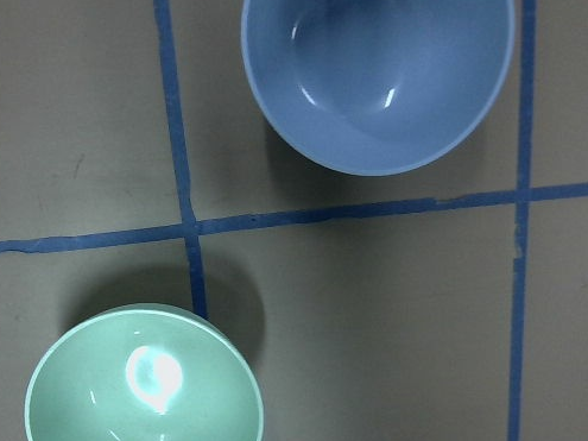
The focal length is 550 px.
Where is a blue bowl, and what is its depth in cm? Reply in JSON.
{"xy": [373, 79], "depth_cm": 35.8}
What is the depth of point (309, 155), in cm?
30.7
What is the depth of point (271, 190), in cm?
38.5
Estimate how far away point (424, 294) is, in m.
0.412
